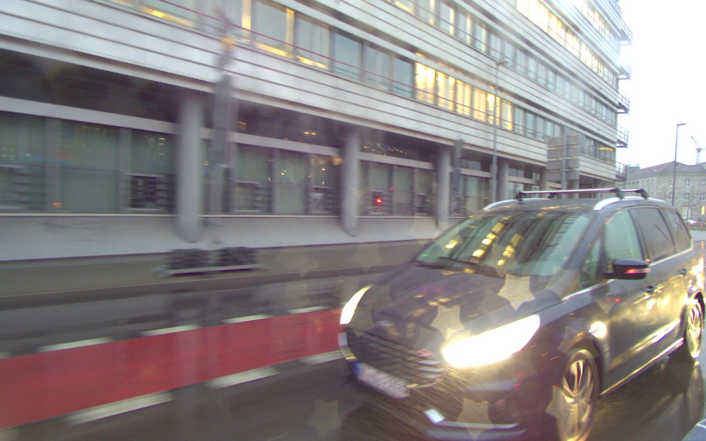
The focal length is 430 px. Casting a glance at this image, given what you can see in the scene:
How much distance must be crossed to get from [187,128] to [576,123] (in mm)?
27559

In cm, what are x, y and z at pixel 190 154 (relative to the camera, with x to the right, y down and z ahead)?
(-434, -170, 1161)

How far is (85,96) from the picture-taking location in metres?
10.7

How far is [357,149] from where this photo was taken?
51.7 ft

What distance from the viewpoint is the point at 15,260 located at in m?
9.18

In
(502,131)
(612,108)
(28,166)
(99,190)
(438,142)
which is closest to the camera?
(28,166)

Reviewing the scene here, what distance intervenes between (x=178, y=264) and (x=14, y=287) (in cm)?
266

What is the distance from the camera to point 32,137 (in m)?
10.2

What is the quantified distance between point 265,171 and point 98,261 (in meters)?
5.71

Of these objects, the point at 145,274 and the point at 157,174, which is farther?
the point at 157,174

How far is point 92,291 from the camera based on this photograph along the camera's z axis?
773 centimetres

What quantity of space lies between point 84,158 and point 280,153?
5.79m

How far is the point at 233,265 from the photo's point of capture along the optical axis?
975cm

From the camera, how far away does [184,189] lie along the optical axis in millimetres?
11601

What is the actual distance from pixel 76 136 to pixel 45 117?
2.42 ft

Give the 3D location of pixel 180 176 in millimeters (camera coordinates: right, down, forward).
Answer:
(-4598, -1142, 11600)

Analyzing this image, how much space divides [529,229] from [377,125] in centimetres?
1182

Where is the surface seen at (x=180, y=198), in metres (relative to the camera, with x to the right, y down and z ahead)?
(-4.63, -0.57, 11.67)

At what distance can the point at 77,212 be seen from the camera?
34.7 feet

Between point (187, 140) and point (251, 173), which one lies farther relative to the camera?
point (251, 173)

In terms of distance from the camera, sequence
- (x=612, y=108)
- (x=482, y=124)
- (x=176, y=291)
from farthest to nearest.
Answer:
(x=612, y=108)
(x=482, y=124)
(x=176, y=291)

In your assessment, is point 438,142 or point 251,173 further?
point 438,142

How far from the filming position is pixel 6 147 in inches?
389
